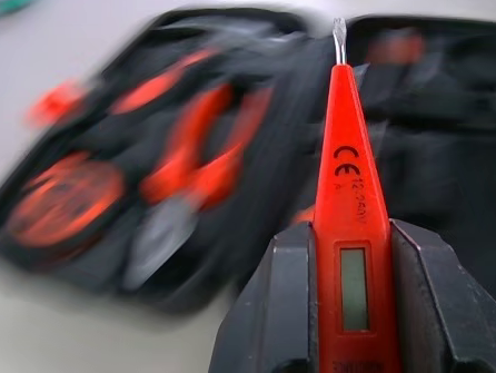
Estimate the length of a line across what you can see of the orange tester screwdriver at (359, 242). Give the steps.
Actual size: about 1.5 cm
Edge pixels: (316, 243), (390, 242)
Apparent size = sqrt((390 - 316)^2 + (243 - 242)^2) = 74 px
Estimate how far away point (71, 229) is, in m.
0.217
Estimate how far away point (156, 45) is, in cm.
32.5
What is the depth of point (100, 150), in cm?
25.3
